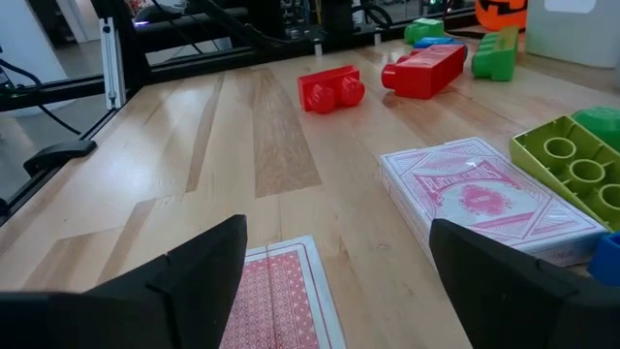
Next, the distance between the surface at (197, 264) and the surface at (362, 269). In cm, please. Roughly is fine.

10

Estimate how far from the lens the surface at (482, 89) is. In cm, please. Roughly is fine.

32

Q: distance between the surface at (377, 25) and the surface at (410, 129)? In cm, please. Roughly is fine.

38

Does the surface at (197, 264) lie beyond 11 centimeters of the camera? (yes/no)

No

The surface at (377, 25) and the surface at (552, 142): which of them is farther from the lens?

surface at (377, 25)

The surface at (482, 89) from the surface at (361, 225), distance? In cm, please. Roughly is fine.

23

